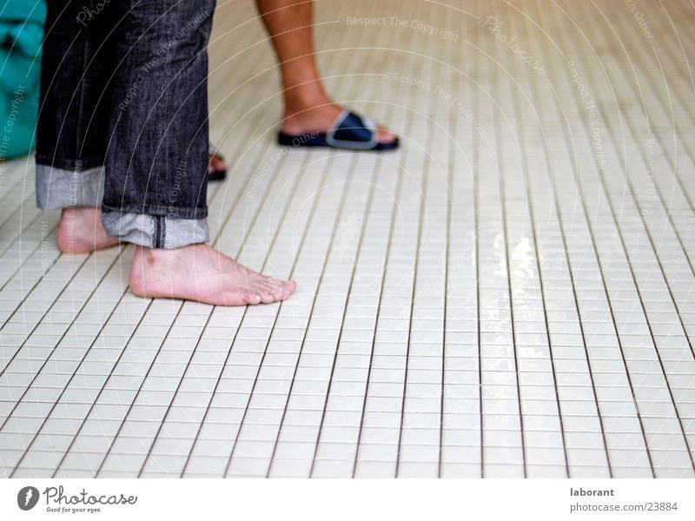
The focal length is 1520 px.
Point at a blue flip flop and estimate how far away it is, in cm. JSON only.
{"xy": [342, 135], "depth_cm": 325.7}
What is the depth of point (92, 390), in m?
2.29
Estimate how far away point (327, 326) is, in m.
2.47
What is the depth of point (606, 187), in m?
3.01
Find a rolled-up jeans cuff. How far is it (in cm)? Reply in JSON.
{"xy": [155, 230], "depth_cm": 252.7}
